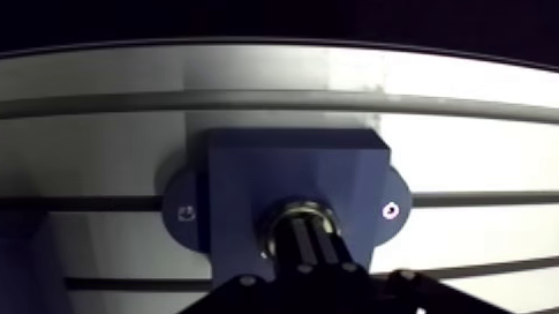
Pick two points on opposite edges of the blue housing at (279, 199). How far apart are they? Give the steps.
Actual size ≈ 11.4 cm
Opposite edges: (161, 213), (406, 185)
Size in the image = √((406 − 161)² + (213 − 185)²) = 247 px
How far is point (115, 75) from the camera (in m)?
0.179
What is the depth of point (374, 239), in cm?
19.0
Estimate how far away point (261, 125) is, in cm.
19.1
